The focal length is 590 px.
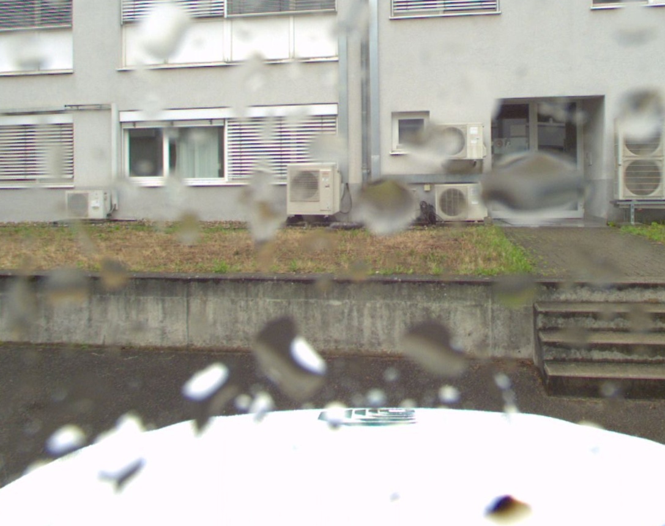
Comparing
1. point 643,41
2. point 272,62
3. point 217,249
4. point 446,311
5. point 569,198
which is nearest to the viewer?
point 446,311

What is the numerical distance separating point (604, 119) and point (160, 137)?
9685mm

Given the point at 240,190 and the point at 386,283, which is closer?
the point at 386,283

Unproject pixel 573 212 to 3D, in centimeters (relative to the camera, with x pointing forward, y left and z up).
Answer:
(1154, -480, 101)

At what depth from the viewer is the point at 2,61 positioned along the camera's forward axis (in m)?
11.9

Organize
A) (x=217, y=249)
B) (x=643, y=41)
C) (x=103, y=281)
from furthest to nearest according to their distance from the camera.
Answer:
(x=643, y=41) > (x=217, y=249) > (x=103, y=281)

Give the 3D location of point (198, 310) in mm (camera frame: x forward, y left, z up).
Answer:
(5572, 1207, -404)

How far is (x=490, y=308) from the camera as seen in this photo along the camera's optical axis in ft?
16.7

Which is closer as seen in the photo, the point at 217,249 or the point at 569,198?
the point at 217,249

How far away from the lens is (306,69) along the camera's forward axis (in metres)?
10.5

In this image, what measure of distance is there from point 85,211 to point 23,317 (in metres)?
5.83

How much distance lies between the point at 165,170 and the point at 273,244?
6.93m

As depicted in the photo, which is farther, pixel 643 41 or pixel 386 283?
pixel 643 41

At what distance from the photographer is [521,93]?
32.4 feet

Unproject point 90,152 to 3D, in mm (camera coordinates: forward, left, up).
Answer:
(11541, 4655, 2135)

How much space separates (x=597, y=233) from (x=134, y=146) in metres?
9.48

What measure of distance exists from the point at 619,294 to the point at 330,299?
243cm

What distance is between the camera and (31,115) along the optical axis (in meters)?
11.8

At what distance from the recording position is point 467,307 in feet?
16.6

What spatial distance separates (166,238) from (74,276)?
3091 millimetres

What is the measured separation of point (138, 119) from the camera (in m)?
11.3

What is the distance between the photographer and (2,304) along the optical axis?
19.5 feet

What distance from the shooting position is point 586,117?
10918 millimetres
